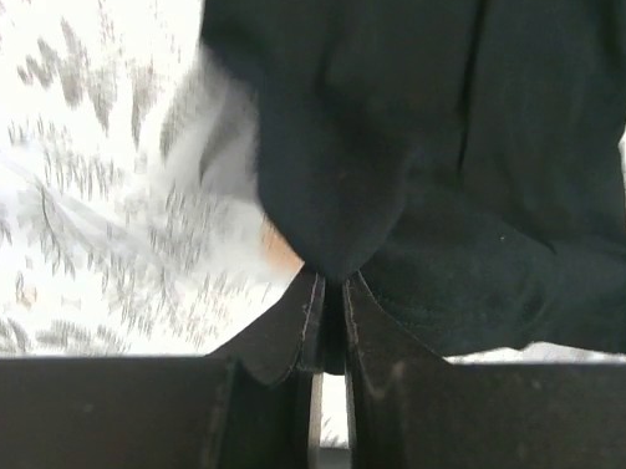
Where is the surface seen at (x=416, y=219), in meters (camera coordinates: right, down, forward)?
(0.049, -0.007, 0.227)

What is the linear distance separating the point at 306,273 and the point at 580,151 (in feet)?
0.713

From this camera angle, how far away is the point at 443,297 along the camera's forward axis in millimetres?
226

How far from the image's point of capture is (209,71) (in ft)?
0.685

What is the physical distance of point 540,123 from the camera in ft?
0.856

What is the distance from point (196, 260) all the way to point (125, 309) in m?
0.038

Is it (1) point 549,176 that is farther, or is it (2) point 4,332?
(1) point 549,176

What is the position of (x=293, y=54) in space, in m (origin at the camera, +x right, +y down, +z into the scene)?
(-0.009, -0.080, 0.214)

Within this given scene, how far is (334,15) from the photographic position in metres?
0.217

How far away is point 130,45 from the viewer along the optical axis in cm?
19.7

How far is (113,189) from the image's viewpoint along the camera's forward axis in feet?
0.690

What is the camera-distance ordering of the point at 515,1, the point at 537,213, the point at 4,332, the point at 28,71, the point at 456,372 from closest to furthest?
the point at 456,372, the point at 28,71, the point at 4,332, the point at 515,1, the point at 537,213

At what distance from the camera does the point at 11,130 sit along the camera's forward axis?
193 mm

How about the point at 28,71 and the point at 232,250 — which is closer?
the point at 28,71

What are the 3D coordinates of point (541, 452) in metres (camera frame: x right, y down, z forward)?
(0.014, 0.014, 0.030)

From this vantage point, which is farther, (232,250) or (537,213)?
(537,213)

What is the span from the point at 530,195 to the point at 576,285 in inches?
2.15

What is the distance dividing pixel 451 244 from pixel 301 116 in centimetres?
9.1

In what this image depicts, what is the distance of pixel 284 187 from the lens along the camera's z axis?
196 millimetres

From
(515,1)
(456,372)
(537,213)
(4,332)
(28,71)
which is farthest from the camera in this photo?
(537,213)

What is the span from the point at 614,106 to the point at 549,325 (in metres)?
0.136

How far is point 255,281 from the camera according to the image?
24.1 centimetres

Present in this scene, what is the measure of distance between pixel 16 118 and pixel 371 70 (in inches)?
5.94
